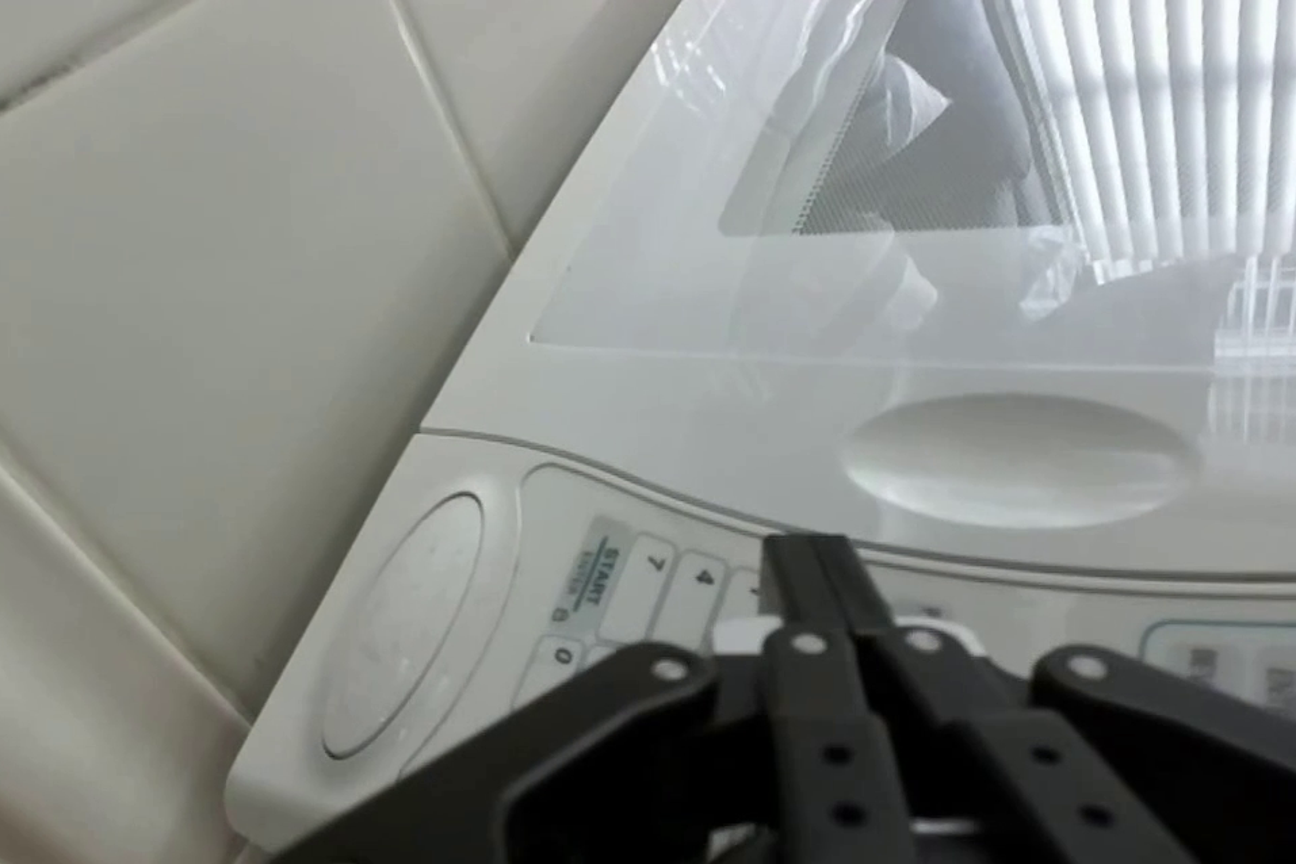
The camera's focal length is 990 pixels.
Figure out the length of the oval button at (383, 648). around 2.4 inches
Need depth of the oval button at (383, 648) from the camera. around 8.4 inches
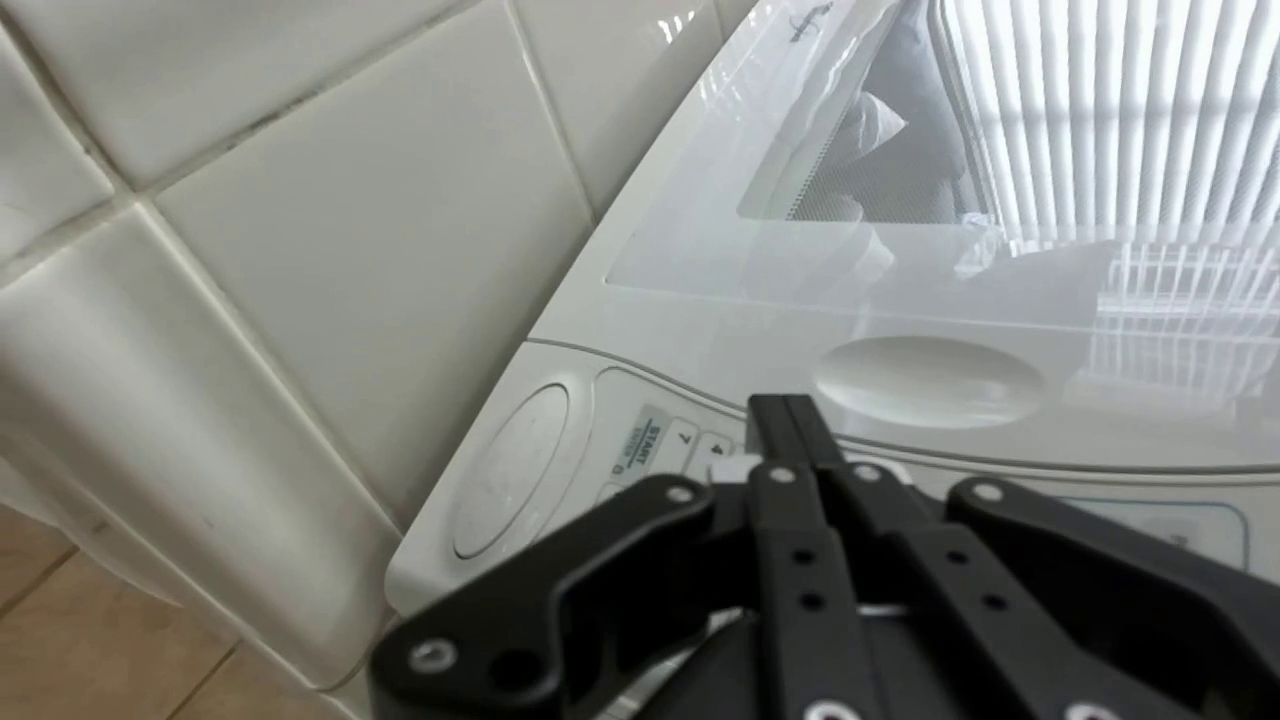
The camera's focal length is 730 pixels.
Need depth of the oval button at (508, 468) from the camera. around 9.3 inches
